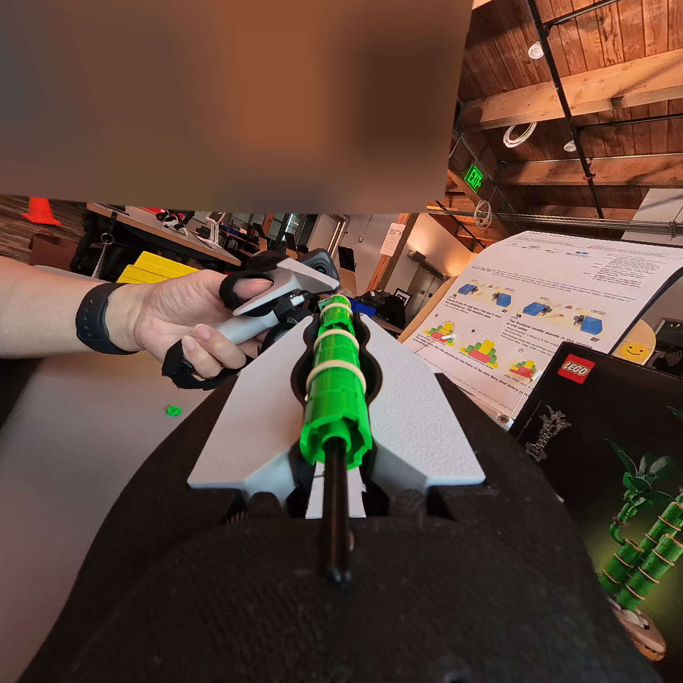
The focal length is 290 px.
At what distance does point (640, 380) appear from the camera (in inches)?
10.06

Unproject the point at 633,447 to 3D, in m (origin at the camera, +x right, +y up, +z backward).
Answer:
(0.251, -0.091, -0.247)

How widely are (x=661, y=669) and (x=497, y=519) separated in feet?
1.036

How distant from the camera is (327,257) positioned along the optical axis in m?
0.316

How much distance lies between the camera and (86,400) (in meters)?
0.311

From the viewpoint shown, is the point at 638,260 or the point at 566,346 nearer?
the point at 566,346

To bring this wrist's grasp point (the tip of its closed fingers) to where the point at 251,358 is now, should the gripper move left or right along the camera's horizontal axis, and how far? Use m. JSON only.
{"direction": "left", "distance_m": 0.077}

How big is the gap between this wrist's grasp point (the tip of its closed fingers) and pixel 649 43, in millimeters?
3827

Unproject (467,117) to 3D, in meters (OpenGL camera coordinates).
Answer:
(1.505, 2.670, -3.411)

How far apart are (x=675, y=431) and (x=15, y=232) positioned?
4.899 metres

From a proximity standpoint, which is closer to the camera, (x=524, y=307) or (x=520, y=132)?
(x=524, y=307)

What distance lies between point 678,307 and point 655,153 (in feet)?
5.469

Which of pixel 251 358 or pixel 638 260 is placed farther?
pixel 638 260

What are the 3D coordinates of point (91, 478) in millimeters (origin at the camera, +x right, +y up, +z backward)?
(-203, -111, -233)

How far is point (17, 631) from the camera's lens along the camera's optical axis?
0.145 metres

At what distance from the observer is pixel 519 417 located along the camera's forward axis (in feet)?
1.087

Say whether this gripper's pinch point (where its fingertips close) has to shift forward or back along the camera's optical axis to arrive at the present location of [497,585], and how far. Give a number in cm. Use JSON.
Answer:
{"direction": "back", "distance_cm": 10.8}

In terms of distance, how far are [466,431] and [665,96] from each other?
147.31 inches

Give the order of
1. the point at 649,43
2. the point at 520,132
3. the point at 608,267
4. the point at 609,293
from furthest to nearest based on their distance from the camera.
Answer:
the point at 520,132, the point at 649,43, the point at 608,267, the point at 609,293

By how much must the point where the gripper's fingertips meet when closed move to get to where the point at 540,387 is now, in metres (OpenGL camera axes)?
(0.224, -0.065, -0.167)

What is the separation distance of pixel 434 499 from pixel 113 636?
57mm

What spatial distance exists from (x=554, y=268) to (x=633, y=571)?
17.01 inches

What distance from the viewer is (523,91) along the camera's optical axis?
2954 mm

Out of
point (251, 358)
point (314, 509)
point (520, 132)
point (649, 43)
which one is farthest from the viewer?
point (520, 132)

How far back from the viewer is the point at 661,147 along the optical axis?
2.955 m

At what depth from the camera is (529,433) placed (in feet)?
1.036

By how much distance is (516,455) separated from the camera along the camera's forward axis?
6.9 centimetres
